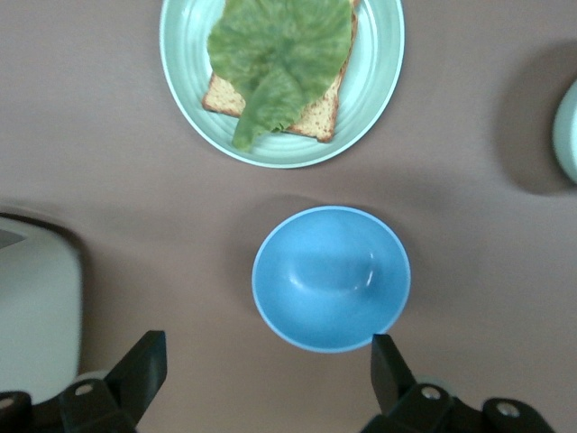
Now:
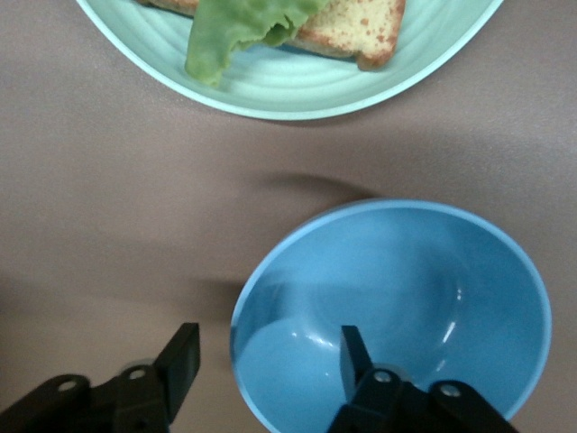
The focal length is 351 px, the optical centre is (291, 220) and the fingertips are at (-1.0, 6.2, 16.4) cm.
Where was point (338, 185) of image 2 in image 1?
[307, 200]
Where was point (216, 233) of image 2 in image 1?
[242, 225]
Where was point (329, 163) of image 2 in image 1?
[303, 189]
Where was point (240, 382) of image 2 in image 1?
[256, 300]
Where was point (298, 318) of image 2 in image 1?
[287, 272]
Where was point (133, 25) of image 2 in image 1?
[205, 120]
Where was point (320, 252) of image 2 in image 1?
[297, 235]
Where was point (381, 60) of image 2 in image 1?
[326, 140]
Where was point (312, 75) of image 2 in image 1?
[294, 144]
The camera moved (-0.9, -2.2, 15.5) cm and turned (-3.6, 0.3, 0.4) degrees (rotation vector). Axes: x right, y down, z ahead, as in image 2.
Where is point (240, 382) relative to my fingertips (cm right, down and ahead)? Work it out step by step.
Match in image 1: (256, 300)
Lens distortion: small
With the camera's turn undone = (256, 300) rotated by (3.6, -0.3, -0.4) degrees = (255, 277)
Disparity in y = 277 - 382 = -105 px
Pixels from centre = 277 - 220 = 57 px
Depth = (focal length × move down - pixels from centre × move ahead) / disparity = (351 × (-2.2) - 57 × 15.5) / (-105) = (-772.2 - 883.5) / (-105) = -1655.7 / (-105) = 15.8 cm
Right of the camera = (x - centre x) × depth / focal length = (240 - 291) × 15.8 / 351 = -2.3 cm
Down from the camera = (y - centre y) × depth / focal length = (382 - 220) × 15.8 / 351 = 7.3 cm
Offset = (right, down, depth) - fingertips = (-2.3, 7.3, 15.8) - (-1.0, 6.2, 16.4) = (-1.3, 1.1, -0.6) cm
Between the fingers? maybe
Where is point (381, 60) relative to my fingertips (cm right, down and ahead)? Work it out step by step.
Match in image 1: (326, 140)
Lens distortion: small
With the camera's turn undone = (326, 140) rotated by (3.6, -0.3, -0.4) degrees = (324, 116)
Disparity in x = 324 - 381 = -57 px
Pixels from centre = 324 - 291 = 33 px
Depth = (focal length × move right - pixels from centre × move ahead) / disparity = (351 × (-0.9) - 33 × 15.5) / (-57) = (-315.9 - 511.5) / (-57) = -827.4 / (-57) = 14.5 cm
Right of the camera = (x - centre x) × depth / focal length = (381 - 291) × 14.5 / 351 = 3.7 cm
Down from the camera = (y - centre y) × depth / focal length = (60 - 220) × 14.5 / 351 = -6.6 cm
Offset = (right, down, depth) - fingertips = (3.7, -6.6, 14.5) - (-1.0, 6.2, 16.4) = (4.7, -12.8, -1.9) cm
Between the fingers? no
